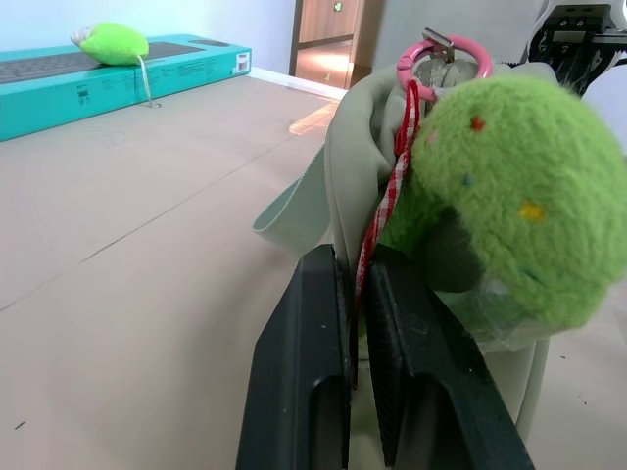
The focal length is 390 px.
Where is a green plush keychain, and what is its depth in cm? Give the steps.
Position in the image: (510, 214)
Endpoints: (428, 115), (602, 298)
Apparent span = √((602 − 428)² + (298 − 115)²) = 253 px
Real span ≈ 4.6 cm
Depth = focal length × real span / apparent span = 390 × 4.6 / 253 = 7.1 cm
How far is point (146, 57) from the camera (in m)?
0.51
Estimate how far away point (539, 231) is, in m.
0.06
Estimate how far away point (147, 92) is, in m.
0.51
